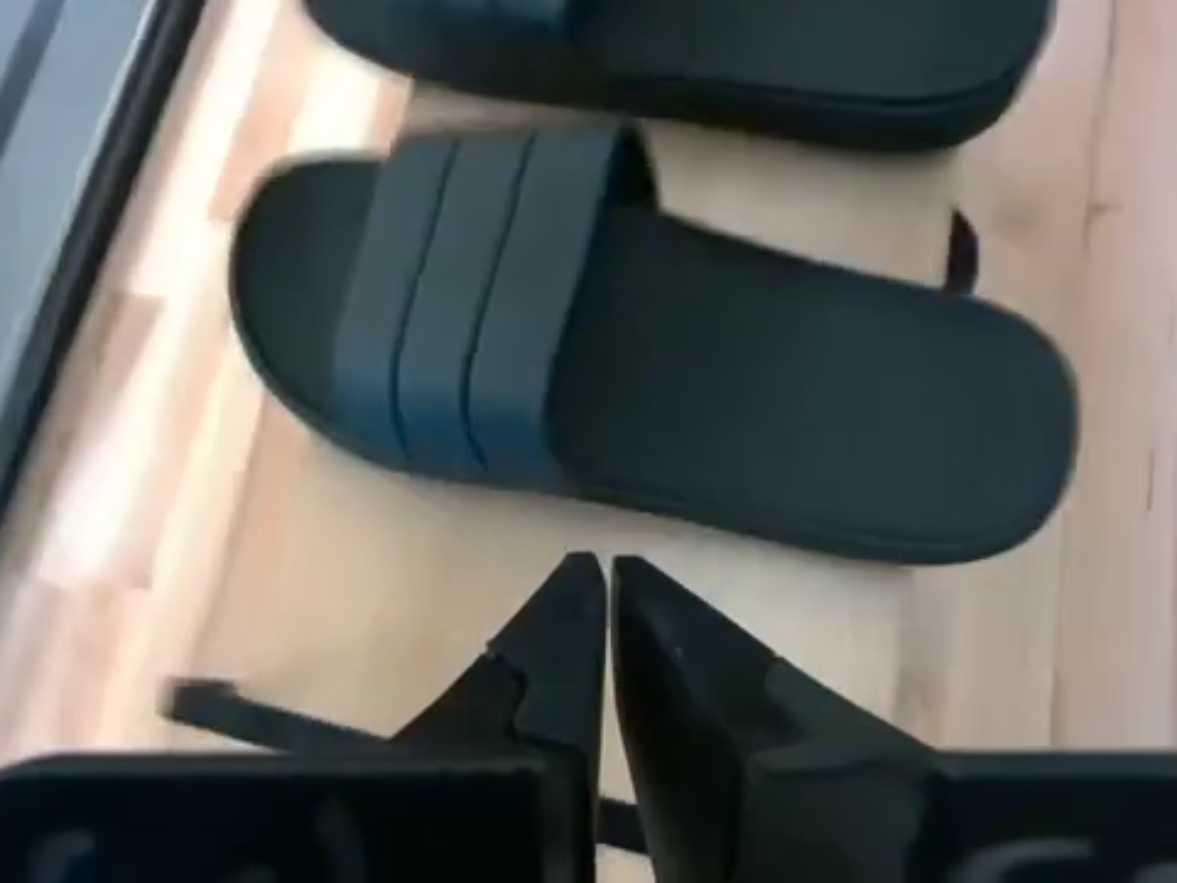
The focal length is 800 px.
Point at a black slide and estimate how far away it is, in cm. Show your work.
Position in the image: (518, 334)
Endpoints: (234, 246), (1072, 406)
Apparent size = √((1072 − 234)² + (406 − 246)²) = 853 px
Actual size ≈ 24.6 cm
Distance from the camera = focal length × actual size ÷ apparent size = 800 × 24.6 ÷ 853 = 23.1 cm
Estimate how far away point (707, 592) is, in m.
0.244
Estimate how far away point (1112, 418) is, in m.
0.366
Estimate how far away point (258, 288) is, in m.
0.250
